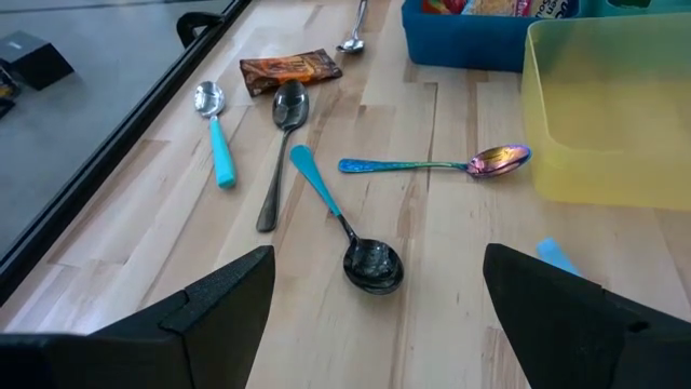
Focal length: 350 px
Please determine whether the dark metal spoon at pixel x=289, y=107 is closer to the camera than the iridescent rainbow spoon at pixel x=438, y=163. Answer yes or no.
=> No.
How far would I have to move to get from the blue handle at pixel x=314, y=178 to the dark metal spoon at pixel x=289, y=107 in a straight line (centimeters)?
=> 10.3 centimeters.
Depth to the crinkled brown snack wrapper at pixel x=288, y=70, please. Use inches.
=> 17.9 inches.
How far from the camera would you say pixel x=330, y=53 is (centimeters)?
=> 49.7 centimeters.
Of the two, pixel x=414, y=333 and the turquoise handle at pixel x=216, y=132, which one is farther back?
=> The turquoise handle at pixel x=216, y=132.
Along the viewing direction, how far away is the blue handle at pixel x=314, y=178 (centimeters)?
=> 34.4 centimeters.
